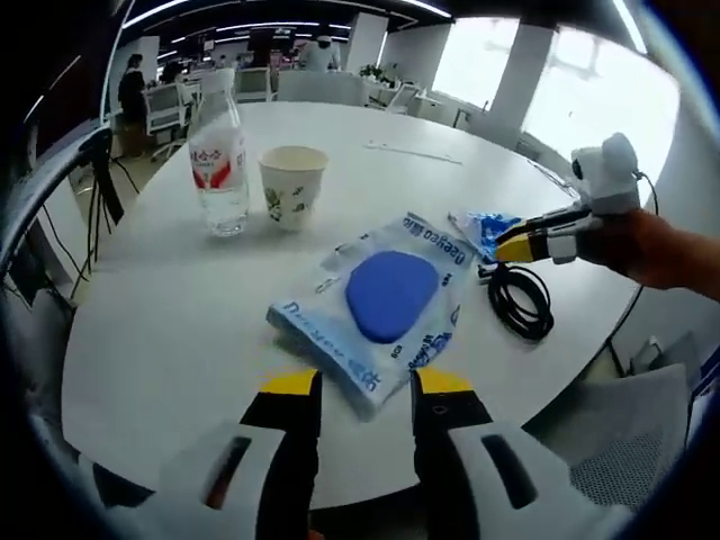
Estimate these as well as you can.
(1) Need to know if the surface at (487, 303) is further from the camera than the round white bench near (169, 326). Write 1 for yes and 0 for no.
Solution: 1
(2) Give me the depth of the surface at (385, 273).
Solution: roughly 22.4 cm
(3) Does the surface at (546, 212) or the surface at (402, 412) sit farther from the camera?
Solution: the surface at (546, 212)
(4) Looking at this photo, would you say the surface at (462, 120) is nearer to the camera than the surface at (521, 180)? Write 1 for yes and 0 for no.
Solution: 0
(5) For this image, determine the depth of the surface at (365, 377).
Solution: roughly 15.2 cm
